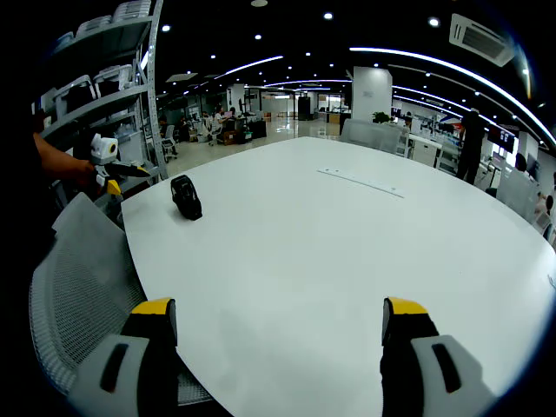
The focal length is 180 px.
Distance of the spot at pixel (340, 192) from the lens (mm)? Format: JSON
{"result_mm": 468}
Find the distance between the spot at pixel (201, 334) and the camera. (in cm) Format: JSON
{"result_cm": 17.2}
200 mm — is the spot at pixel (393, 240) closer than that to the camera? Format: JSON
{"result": false}
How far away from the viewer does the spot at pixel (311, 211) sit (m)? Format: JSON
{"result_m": 0.392}
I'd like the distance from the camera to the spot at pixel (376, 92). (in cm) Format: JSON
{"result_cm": 386.4}
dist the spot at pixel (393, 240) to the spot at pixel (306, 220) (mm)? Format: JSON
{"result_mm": 181}
